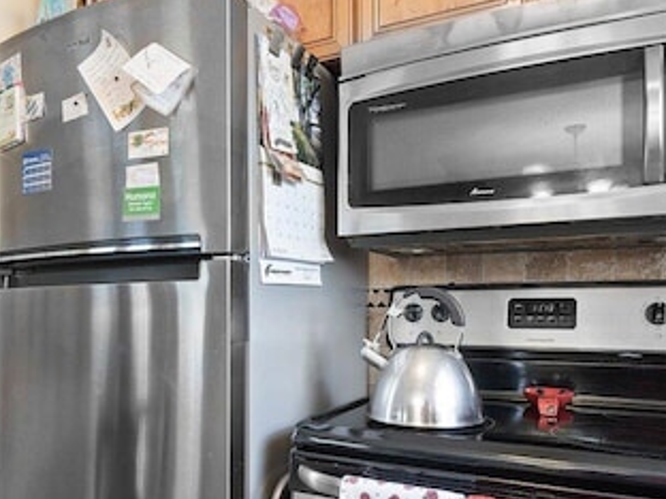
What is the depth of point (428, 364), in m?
1.143
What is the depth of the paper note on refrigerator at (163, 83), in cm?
116.5
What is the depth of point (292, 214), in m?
1.276
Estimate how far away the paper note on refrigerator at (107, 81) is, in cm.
122.4
